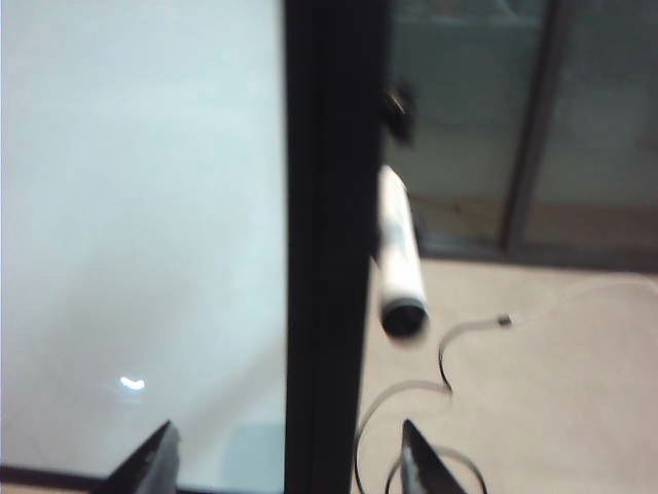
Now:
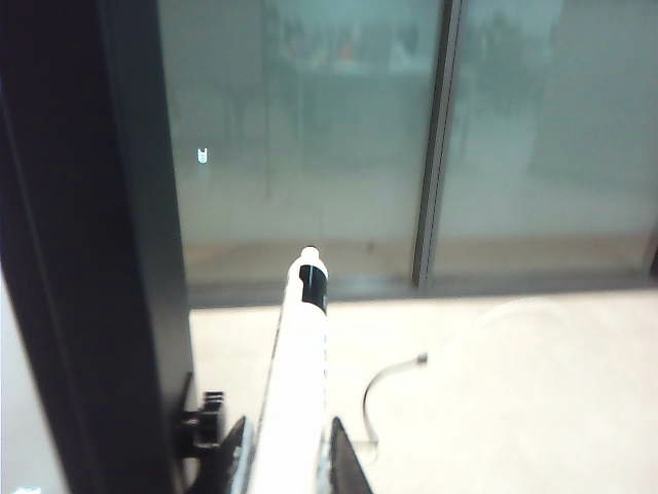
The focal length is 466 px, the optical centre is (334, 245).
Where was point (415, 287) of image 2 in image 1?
[504, 251]
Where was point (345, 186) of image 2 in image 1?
[438, 143]
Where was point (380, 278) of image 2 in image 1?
[467, 238]
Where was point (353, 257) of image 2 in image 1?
[439, 217]
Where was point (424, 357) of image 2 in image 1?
[505, 319]
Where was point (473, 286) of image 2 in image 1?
[565, 257]
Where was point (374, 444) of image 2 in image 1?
[450, 391]
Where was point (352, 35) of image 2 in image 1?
out of view
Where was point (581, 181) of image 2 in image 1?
out of view
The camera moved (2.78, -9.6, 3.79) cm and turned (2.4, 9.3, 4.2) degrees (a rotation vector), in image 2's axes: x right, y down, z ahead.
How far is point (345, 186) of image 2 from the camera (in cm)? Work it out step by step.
Match in image 1: (438, 143)
Lens distortion: small
Without the rotation = (438, 143) rotated by (-2.4, -9.3, -4.2) degrees = (353, 161)
Disparity in y = 161 - 186 = -25 px
Pixels from centre = 161 - 245 = -84 px
Depth = (focal length * move down - pixels from centre * move ahead) / disparity = (466 * (-9.6) - (-84) * 3.79) / (-25) = (-4473.6 - (-318.36)) / (-25) = -4155.24 / (-25) = 166.2 cm
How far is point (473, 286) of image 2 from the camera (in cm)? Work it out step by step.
Match in image 1: (565, 257)
Lens distortion: small
Without the rotation = (565, 257) rotated by (-2.4, -9.3, -4.2) degrees = (478, 262)
Disparity in y = 262 - 286 = -24 px
Pixels from centre = 262 - 245 = 17 px
Depth = (focal length * move down - pixels from centre * move ahead) / disparity = (466 * (-9.6) - 17 * 3.79) / (-24) = (-4473.6 - 64.43) / (-24) = -4538.03 / (-24) = 189.1 cm
